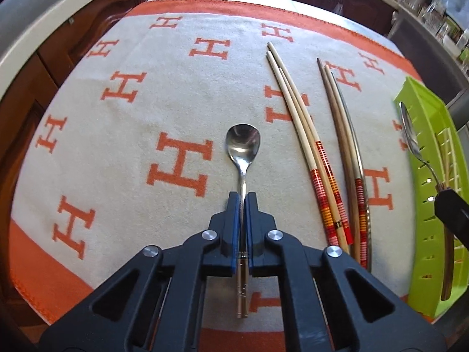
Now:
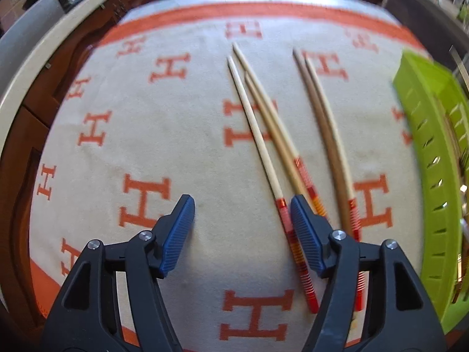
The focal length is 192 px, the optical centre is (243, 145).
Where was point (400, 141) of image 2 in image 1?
[398, 146]
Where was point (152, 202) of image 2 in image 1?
[191, 162]
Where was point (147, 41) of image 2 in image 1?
[184, 21]
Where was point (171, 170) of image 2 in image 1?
[215, 134]
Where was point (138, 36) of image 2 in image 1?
[172, 14]
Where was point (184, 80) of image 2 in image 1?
[226, 61]
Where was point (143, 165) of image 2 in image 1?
[182, 126]
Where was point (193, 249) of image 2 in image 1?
hidden
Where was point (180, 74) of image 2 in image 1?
[221, 55]
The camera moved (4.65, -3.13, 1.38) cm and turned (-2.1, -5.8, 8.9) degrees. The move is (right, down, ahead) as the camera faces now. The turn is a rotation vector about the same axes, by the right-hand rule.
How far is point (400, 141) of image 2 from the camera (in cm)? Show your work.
Match in image 1: (398, 146)
Lens distortion: too large to triangulate
Depth by eye ~ 13.9 cm
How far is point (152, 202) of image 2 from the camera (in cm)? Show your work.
Match in image 1: (191, 162)
Lens distortion: too large to triangulate
Depth by eye ~ 12.9 cm
